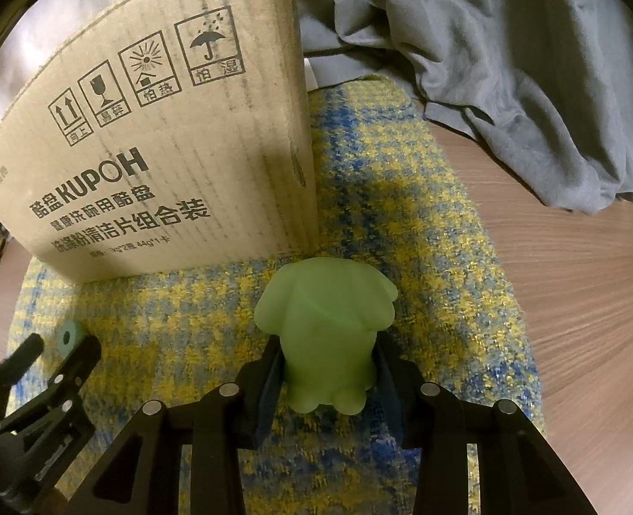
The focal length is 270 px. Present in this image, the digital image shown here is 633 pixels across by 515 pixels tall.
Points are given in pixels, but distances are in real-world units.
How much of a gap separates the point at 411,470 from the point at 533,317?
11.8 cm

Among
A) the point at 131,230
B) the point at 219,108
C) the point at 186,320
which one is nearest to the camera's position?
the point at 219,108

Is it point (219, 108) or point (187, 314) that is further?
point (187, 314)

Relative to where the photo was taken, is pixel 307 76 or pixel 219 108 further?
pixel 307 76

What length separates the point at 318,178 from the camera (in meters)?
0.20

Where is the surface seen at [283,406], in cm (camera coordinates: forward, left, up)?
(11.2, 1.6, -7.0)

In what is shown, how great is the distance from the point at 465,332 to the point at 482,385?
0.03 meters

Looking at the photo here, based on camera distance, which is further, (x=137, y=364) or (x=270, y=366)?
(x=137, y=364)

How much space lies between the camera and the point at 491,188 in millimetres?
187

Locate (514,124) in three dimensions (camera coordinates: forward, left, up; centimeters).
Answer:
(19.1, -19.9, 14.0)

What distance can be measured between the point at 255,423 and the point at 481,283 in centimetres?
13.8

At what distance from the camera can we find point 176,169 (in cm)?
9.2

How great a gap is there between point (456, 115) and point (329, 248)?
212mm

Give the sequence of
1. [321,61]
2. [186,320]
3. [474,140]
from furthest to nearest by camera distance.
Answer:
[321,61] → [474,140] → [186,320]

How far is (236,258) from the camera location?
15.1 cm

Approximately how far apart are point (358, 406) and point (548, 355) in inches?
4.99

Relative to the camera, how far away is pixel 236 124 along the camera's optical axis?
0.08 metres

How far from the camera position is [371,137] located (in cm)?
22.3

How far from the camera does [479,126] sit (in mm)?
203

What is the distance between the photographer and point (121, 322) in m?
0.15

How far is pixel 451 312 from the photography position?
0.13 m

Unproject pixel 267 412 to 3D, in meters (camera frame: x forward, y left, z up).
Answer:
(0.071, 0.016, -0.047)

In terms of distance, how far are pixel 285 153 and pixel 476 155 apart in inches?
8.46
